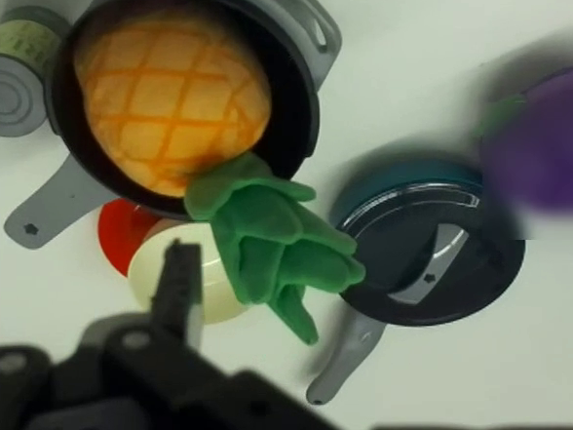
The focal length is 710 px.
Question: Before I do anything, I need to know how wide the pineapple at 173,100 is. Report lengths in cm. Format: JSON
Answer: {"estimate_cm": 7.3}

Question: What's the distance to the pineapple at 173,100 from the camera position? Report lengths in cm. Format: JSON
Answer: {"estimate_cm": 28.4}

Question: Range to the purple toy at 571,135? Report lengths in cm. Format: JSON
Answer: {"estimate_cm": 34.0}

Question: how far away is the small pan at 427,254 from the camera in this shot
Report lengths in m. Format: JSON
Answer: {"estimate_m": 0.402}

